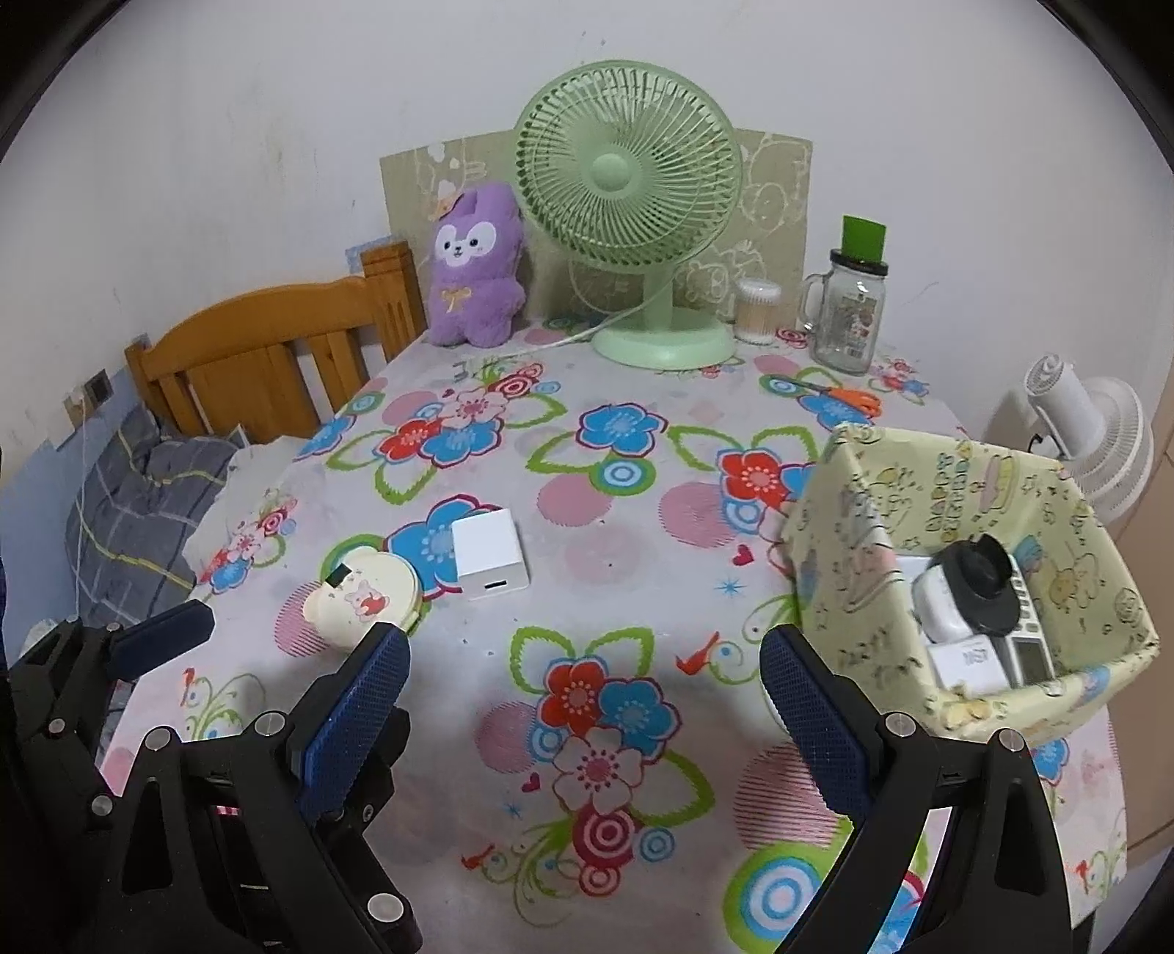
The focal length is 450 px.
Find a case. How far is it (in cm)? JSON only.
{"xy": [364, 599], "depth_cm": 24.6}
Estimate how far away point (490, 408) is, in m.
0.417
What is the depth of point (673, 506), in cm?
30.3
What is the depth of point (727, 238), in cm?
50.1
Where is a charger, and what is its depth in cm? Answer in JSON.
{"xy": [490, 556], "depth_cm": 24.8}
